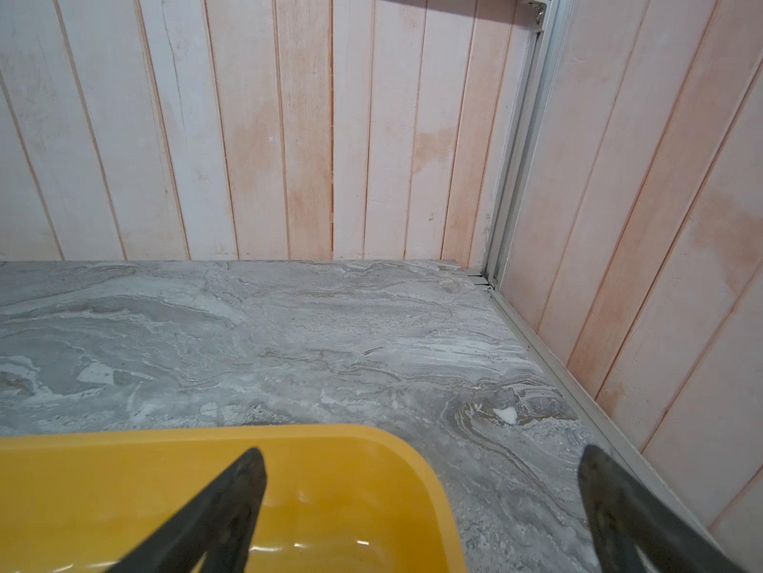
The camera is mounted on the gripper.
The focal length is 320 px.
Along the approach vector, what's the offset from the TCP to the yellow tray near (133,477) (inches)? 1.8 in.
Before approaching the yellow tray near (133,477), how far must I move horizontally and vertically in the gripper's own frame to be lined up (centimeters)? Left 15.5 cm, then down 7.4 cm.
